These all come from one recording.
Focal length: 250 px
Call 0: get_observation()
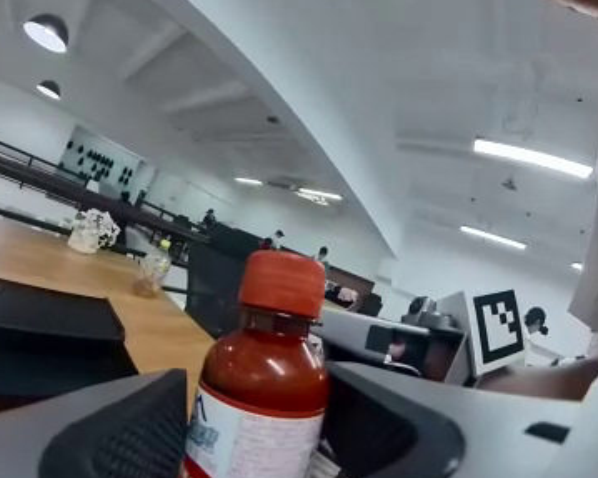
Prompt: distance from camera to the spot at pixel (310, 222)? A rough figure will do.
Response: 6.7 m

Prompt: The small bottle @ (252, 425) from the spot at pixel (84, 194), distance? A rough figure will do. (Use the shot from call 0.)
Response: 1.4 m

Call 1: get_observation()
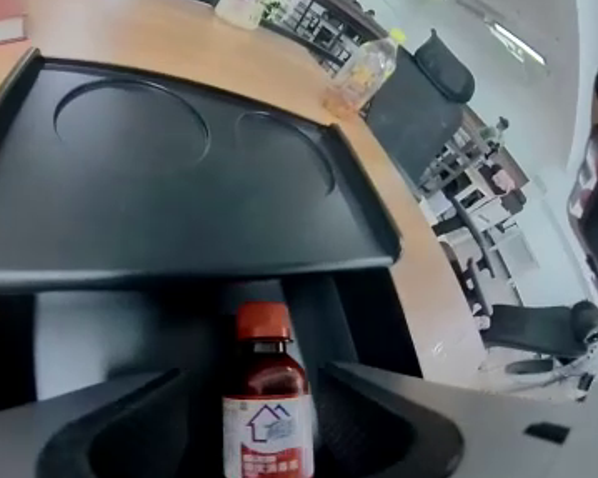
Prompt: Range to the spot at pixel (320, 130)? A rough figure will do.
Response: 0.2 m

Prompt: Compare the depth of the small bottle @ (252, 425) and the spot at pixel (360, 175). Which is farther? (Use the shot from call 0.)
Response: the spot at pixel (360, 175)

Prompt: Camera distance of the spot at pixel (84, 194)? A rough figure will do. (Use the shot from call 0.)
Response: 0.9 m

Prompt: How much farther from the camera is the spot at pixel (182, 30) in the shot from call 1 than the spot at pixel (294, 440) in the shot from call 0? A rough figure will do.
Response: 0.3 m

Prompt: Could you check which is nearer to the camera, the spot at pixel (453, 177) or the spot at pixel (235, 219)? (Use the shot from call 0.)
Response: the spot at pixel (453, 177)

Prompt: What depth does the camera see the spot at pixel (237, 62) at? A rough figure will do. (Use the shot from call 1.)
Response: 0.4 m

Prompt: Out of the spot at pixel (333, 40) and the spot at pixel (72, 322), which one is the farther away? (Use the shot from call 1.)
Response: the spot at pixel (333, 40)

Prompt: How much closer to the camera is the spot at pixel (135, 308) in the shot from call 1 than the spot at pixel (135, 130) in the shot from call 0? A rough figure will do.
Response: 5.2 m

